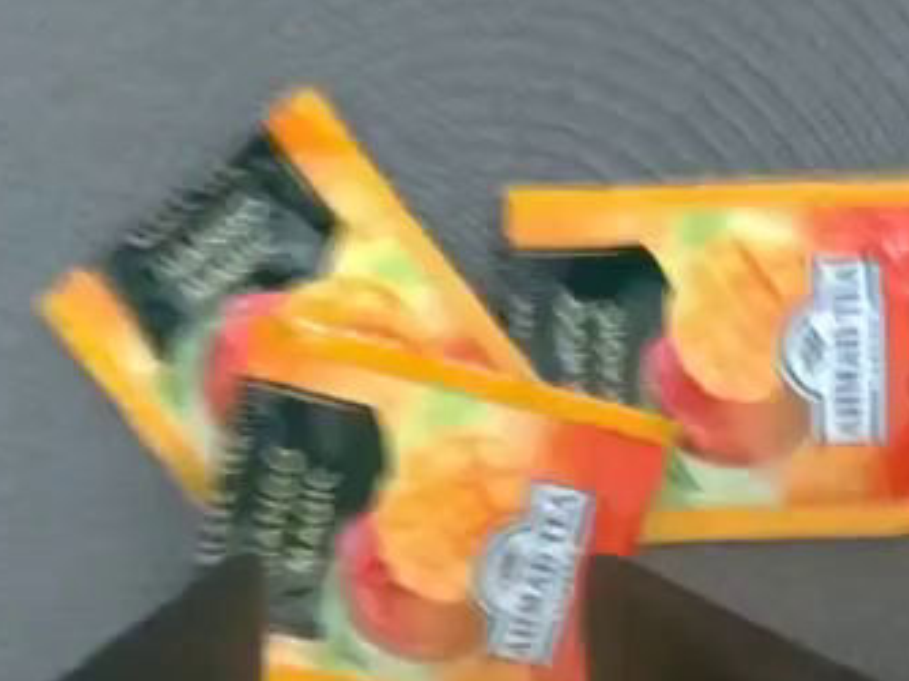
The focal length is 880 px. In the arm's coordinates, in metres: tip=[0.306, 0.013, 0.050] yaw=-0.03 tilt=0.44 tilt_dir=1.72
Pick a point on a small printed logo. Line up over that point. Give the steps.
Small printed logo: at (529, 567)
Where the gripper would land: (430, 565)
Offset right in the picture ~ 0.017 m
Offset up in the picture ~ 0.000 m
Picture right, in the arm's axes = (cos(yaw), sin(yaw)) = (cos(-0.03), sin(-0.03)) = (1.000, -0.030)
Picture up, in the arm's axes = (-sin(yaw), cos(yaw)) = (0.030, 1.000)
Move = offset right * picture right + offset up * picture up = 0.017 * (1.000, -0.030) + 0.000 * (0.030, 1.000) = (0.017, -0.001) m
Target = tip + move = (0.306, 0.013) + (0.017, -0.001) = (0.323, 0.012) m
Distance to move = sqrt(0.017**2 + (-0.001)**2) = 0.017 m
Lined up before the move (within 0.02 m)? 0.017 < 0.02, so yes
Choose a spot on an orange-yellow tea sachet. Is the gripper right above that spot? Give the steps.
Orange-yellow tea sachet: at (717, 301)
Where the gripper would land: (430, 565)
Offset right in the picture ~ 0.052 m
Offset up in the picture ~ 0.048 m
Picture right, in the arm's axes = (cos(yaw), sin(yaw)) = (cos(-0.03), sin(-0.03)) = (1.000, -0.030)
Picture up, in the arm's axes = (-sin(yaw), cos(yaw)) = (0.030, 1.000)
Move = offset right * picture right + offset up * picture up = 0.052 * (1.000, -0.030) + 0.048 * (0.030, 1.000) = (0.053, 0.046) m
Target = tip + move = (0.306, 0.013) + (0.053, 0.046) = (0.359, 0.059) m
Distance to move = sqrt(0.053**2 + 0.046**2) = 0.070 m
Lined up (within 0.02 m)? 0.070 >= 0.02, so no
